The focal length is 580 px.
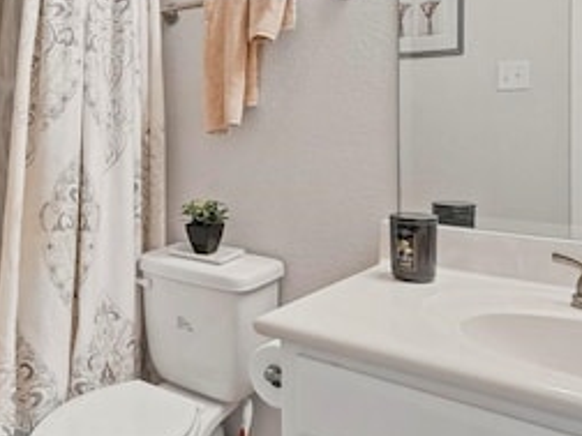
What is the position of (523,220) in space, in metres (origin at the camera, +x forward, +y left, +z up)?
(1.35, -0.47, 0.01)

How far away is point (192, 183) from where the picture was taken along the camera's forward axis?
178 cm

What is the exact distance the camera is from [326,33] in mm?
1484

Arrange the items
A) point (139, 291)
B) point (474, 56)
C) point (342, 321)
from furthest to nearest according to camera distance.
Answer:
point (139, 291) → point (474, 56) → point (342, 321)

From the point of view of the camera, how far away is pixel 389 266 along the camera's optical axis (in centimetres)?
140

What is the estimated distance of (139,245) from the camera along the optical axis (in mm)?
1702

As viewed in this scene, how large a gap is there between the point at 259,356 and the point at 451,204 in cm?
55

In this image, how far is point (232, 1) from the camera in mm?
1531

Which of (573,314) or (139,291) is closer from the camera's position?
(573,314)

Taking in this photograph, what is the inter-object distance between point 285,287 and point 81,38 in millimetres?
879

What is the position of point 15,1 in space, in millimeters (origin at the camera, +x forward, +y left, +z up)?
(1377, 746, 584)

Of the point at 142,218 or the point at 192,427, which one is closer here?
the point at 192,427

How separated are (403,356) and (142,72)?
44.6 inches

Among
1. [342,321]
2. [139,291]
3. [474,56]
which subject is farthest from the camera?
[139,291]

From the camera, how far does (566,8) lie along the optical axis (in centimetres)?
124

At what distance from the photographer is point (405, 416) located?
93 centimetres

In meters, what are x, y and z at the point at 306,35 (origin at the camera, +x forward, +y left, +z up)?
(1.51, -0.03, 0.49)

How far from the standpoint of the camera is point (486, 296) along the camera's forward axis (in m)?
1.23

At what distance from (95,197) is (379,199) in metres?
0.74

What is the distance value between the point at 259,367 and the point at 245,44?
0.83m

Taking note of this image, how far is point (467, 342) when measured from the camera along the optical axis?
3.22ft

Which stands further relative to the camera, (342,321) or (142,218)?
(142,218)

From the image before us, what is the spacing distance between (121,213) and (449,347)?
0.98m
